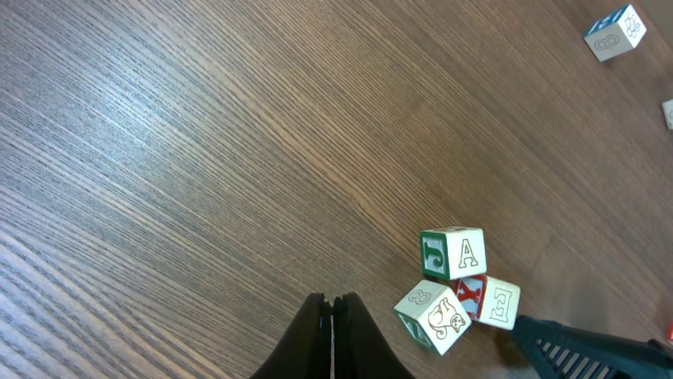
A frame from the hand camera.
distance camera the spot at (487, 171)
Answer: The spot at (487, 171) sits 27.0 cm from the camera.
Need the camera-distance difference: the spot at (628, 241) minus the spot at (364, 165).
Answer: Seen from the camera, the spot at (628, 241) lies further off than the spot at (364, 165) by about 9.3 cm.
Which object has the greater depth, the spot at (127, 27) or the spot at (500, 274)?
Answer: Between the spot at (127, 27) and the spot at (500, 274), the greater distance from the camera belongs to the spot at (500, 274).
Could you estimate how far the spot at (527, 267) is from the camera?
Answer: The spot at (527, 267) appears at a camera distance of 27.7 cm.
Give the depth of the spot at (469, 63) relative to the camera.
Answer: From the lens, the spot at (469, 63) is about 27.2 cm away.
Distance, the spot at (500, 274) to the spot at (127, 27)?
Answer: A straight line from the spot at (500, 274) to the spot at (127, 27) would be 29.9 cm long.
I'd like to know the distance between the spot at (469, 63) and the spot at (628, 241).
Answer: The Euclidean distance from the spot at (469, 63) to the spot at (628, 241) measures 23.6 cm.
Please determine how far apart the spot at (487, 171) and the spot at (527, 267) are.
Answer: The spot at (487, 171) and the spot at (527, 267) sit about 8.7 cm from each other.
